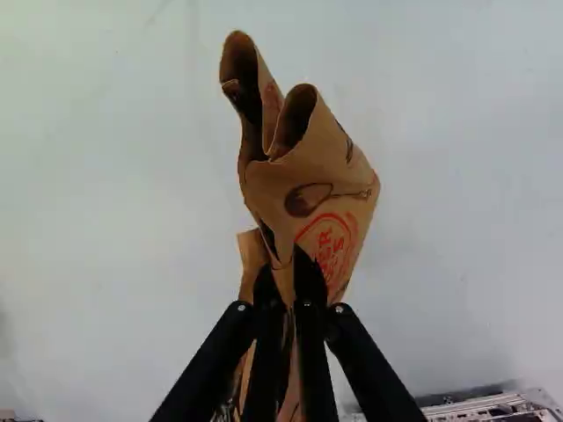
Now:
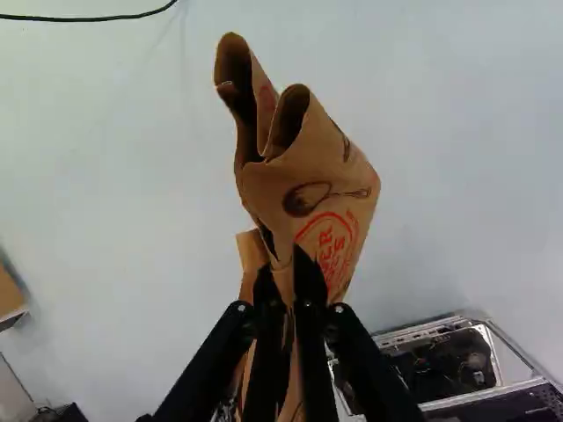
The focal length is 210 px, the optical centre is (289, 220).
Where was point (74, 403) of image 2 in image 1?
[41, 420]
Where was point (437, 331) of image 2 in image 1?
[489, 413]
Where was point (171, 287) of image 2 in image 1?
[157, 313]
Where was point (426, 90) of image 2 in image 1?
[519, 106]
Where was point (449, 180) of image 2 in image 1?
[532, 227]
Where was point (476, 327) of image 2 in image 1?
[537, 413]
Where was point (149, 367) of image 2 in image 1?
[125, 398]
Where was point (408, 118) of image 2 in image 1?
[491, 139]
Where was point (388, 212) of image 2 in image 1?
[446, 258]
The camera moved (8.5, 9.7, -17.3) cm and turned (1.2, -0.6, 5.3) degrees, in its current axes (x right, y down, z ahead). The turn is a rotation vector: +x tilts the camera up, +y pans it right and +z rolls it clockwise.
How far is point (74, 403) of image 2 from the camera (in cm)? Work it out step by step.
In image 1: (41, 420)
Lens distortion: too large to triangulate
Depth by eye ≈ 120.1 cm
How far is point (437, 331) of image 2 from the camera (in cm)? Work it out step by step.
In image 1: (489, 413)
Lens distortion: too large to triangulate
Depth by eye ≈ 65.9 cm
